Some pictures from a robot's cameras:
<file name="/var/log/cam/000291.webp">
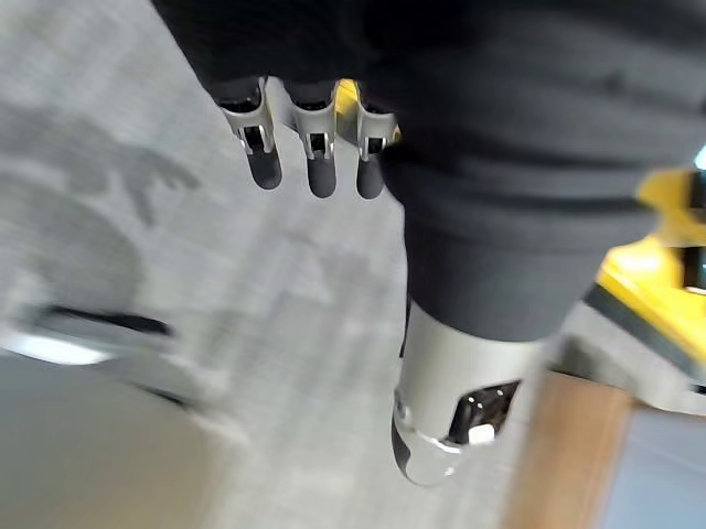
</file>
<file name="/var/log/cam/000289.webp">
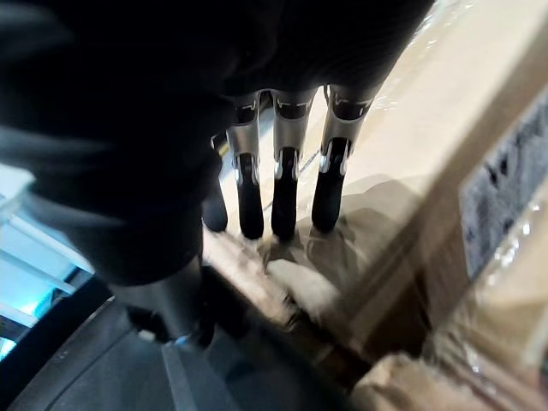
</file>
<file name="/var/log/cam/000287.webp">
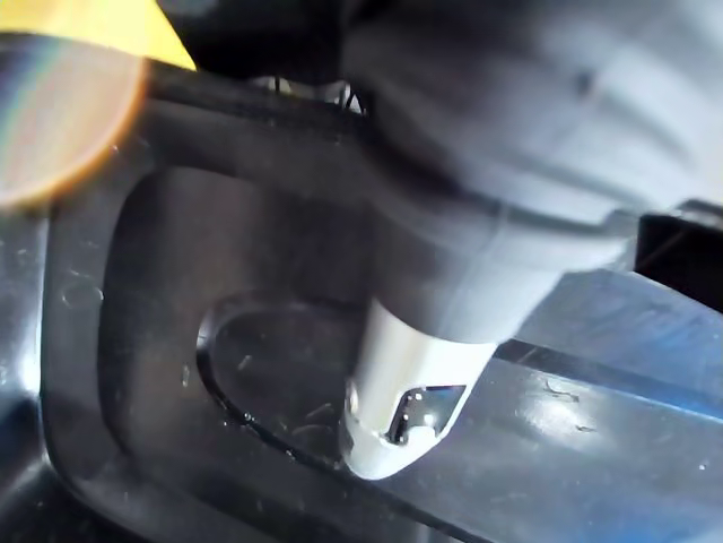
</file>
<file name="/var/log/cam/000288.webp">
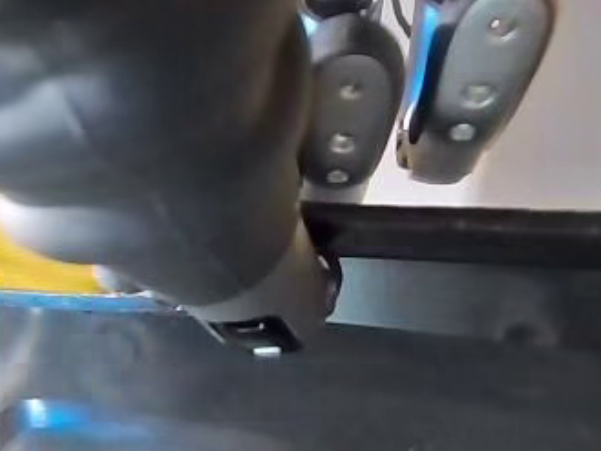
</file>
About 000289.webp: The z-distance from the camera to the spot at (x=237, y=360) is 0.114 meters.
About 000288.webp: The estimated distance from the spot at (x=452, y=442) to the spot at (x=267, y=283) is 0.077 meters.
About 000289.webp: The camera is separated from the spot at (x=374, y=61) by 0.067 meters.
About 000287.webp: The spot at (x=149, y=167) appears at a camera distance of 0.193 meters.
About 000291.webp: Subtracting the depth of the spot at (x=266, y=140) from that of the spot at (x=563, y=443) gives 0.615 meters.
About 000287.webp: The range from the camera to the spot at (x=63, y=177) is 0.200 meters.
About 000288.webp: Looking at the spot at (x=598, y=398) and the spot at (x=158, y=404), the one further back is the spot at (x=158, y=404).
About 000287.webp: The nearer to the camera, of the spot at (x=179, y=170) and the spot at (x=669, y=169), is the spot at (x=669, y=169).
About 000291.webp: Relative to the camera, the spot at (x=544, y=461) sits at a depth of 0.780 meters.
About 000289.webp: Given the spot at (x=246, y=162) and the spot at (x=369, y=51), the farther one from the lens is the spot at (x=246, y=162).
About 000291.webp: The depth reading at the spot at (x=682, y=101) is 0.068 meters.
